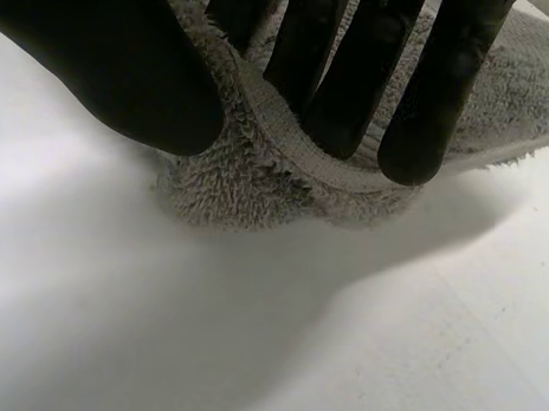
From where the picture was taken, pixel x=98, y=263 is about 127 mm away.
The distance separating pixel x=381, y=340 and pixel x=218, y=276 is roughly 57 mm.
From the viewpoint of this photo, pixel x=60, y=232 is 128 mm away.
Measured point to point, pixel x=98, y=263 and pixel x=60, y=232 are 14 mm apart.
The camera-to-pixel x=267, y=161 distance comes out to 137 mm.
